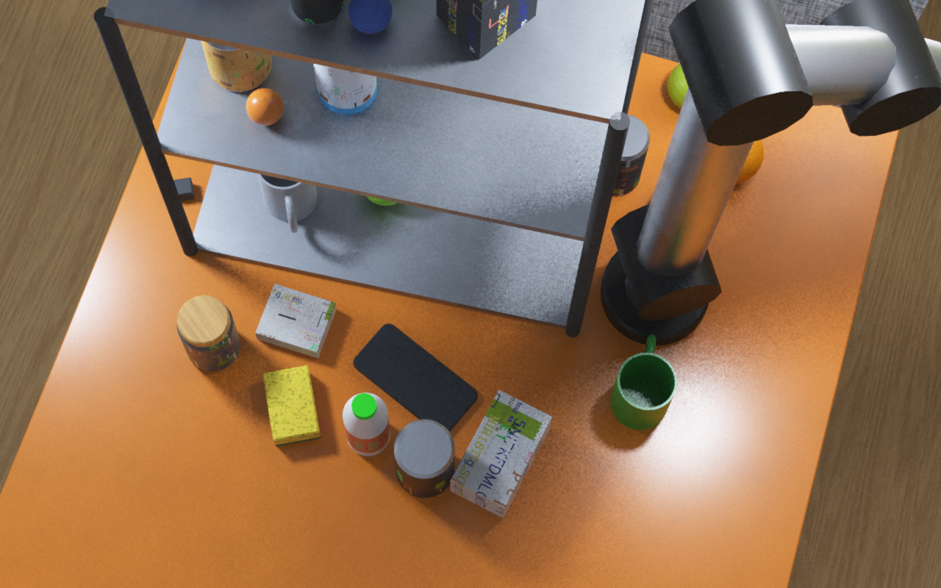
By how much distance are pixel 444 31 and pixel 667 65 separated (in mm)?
760

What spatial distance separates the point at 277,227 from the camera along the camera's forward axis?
229.4cm

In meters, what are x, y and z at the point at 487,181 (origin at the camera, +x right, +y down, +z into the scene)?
(0.020, -0.128, 1.984)

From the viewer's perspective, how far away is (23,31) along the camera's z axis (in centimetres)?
343.1

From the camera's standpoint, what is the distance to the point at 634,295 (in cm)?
213.7

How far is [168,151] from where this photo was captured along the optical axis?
1991mm

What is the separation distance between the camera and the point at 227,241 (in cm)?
228.6

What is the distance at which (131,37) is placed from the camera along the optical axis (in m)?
3.430

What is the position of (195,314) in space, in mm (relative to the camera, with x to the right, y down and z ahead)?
(-341, 26, 2145)

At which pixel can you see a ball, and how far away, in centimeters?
[265, 106], 196.7 centimeters

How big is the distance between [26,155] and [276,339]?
51.57 inches

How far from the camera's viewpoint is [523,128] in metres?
2.008

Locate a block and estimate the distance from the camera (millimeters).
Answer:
(184, 189), 2298 millimeters

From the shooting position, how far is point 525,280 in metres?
2.274

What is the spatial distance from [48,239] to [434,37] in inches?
69.43

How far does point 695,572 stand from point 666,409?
20.7 centimetres

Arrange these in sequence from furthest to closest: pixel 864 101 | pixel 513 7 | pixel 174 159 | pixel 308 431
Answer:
pixel 174 159 > pixel 308 431 > pixel 864 101 > pixel 513 7

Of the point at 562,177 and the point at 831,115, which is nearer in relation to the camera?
the point at 562,177

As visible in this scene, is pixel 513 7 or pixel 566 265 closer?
pixel 513 7
